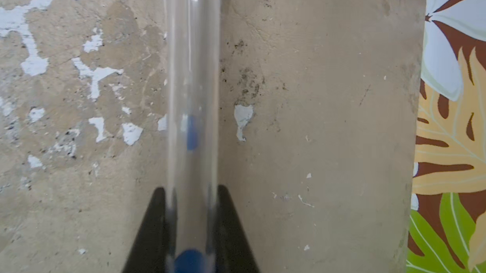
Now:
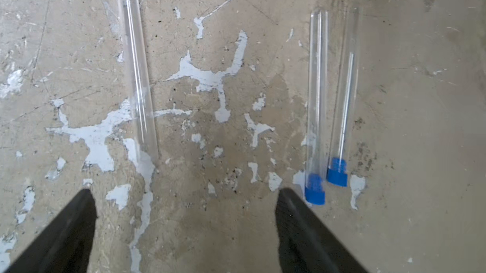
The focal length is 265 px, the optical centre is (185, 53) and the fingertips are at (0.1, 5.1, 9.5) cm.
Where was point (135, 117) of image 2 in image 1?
out of view
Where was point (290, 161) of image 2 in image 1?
[151, 106]
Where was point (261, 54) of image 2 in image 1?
out of view
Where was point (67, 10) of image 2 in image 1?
out of view
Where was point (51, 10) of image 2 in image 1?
out of view
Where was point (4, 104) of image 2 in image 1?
out of view
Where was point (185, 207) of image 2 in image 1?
out of view
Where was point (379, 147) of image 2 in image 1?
[267, 69]
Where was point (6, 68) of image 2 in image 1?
out of view
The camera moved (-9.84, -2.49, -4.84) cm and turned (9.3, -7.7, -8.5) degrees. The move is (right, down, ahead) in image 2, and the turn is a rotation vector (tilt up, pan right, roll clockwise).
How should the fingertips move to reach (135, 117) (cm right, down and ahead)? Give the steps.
In image 1: out of view, so can't triangulate
Depth by eye: about 18.8 cm
Right of the camera: about -3.6 cm
Down from the camera: about 4.3 cm
Offset = (right, down, depth) - fingertips = (-3.6, 4.3, 18.8) - (0.1, 5.1, 9.5) = (-3.7, -0.8, 9.3) cm
Between the fingers? no
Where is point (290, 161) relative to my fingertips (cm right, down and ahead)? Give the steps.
In image 1: (151, 106)
Lens distortion: small
With the camera's turn undone = (151, 106) rotated by (-9.3, 7.7, 8.5) degrees = (175, 148)
Shift in x = 175 - 290 = -115 px
Pixels from centre = 175 - 185 = -10 px
Depth = (focal length * move right - pixels from centre * move ahead) / shift = (265 * (-9.84) - (-10) * (-4.84)) / (-115) = (-2607.6 - 48.4) / (-115) = -2656 / (-115) = 23.1 cm
Right of the camera: about 9.1 cm
Down from the camera: about 8.8 cm
Offset = (right, down, depth) - fingertips = (9.1, 8.8, 23.1) - (0.1, 5.1, 9.5) = (9.0, 3.7, 13.6) cm
Between the fingers? no
